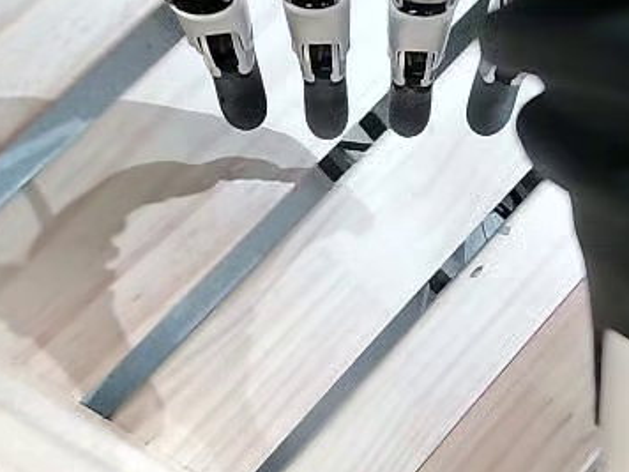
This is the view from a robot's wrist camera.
How far from the surface at (15, 389) is the surface at (375, 161) (meters)?

Somewhere around 0.139 meters.

Not the pixel distance, the real one: how far is the surface at (569, 345) from the surface at (575, 449) (meters)?

Looks like 0.048 meters.

please estimate depth for the surface at (98, 41)
Report lengths in meters.

0.171 meters.

For the log: distance between the surface at (431, 36) and the surface at (98, 41) (meters)?

About 0.097 meters.

